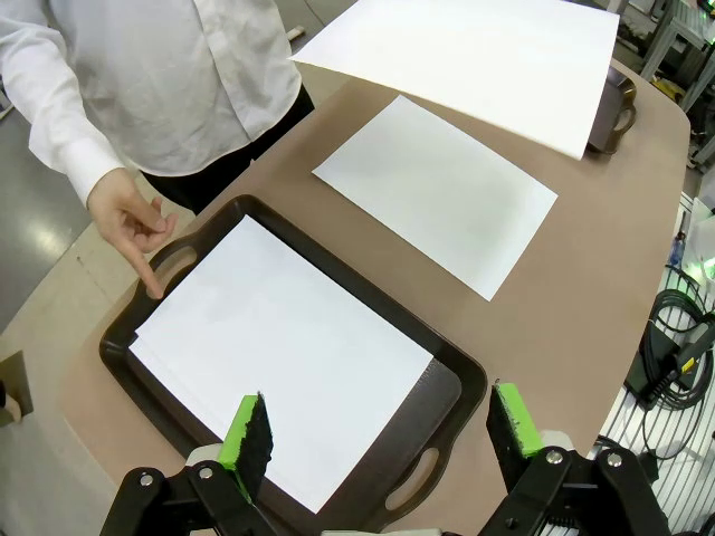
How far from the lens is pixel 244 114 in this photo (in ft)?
1.862

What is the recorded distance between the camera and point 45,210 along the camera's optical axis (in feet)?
4.921

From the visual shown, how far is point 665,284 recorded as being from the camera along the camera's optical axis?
65.3 centimetres

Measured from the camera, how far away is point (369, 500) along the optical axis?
39.7cm

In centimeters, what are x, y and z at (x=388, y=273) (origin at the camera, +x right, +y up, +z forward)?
(3.0, 1.8, 49.4)

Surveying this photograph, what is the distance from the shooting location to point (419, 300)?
48.4 cm

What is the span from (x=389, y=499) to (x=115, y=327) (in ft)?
1.263

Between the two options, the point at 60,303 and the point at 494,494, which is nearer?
the point at 494,494

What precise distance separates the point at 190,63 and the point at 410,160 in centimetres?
33.7

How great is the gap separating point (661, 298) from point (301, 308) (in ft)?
2.205

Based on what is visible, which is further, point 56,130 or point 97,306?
point 97,306

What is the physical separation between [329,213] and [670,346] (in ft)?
2.123

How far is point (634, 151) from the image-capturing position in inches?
23.46

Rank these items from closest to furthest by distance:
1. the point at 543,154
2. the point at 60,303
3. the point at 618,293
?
the point at 618,293
the point at 543,154
the point at 60,303

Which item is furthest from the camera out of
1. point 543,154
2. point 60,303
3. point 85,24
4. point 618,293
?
point 60,303

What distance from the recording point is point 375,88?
2.003 feet

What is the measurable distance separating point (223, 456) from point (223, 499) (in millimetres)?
22

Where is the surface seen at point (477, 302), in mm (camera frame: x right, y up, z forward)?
(141, -18, 485)

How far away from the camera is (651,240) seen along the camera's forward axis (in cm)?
53.2

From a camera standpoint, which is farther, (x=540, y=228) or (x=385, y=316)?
(x=540, y=228)

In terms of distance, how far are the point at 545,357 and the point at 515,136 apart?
0.352m

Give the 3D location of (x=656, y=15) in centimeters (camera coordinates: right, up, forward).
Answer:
(271.7, 253.3, 237.0)

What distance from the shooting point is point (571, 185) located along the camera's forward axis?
1.825 ft
